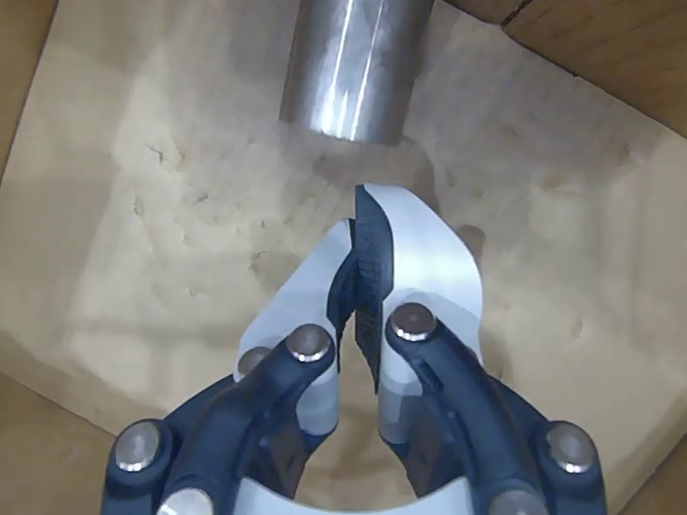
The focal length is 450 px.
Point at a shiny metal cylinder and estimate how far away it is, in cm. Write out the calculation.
Location: (360, 47)
Endpoints: (296, 22), (423, 50)
Size in the image = sqrt((423 - 296)**2 + (50 - 22)**2) = 130 px
Real size ~ 3.7 cm
Depth = focal length * real size / size in the image = 450 * 3.7 / 130 = 12.8 cm
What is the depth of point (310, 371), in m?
0.081
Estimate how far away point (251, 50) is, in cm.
16.1
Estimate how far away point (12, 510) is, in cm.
14.7
